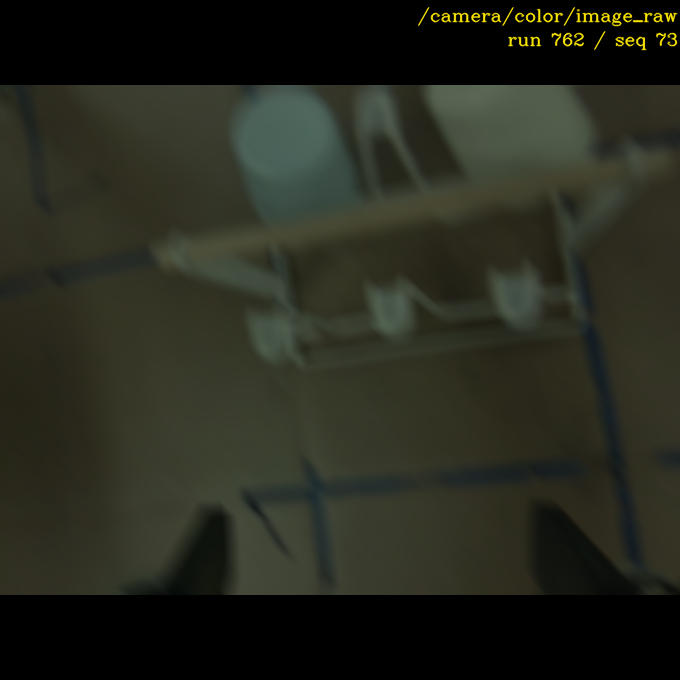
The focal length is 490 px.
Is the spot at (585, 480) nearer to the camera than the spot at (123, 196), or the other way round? the spot at (585, 480)
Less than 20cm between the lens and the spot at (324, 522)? no
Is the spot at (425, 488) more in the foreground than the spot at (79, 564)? yes
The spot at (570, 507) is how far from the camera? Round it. 38cm
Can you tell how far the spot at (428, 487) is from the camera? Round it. 40cm
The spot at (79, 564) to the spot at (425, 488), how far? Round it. 35cm
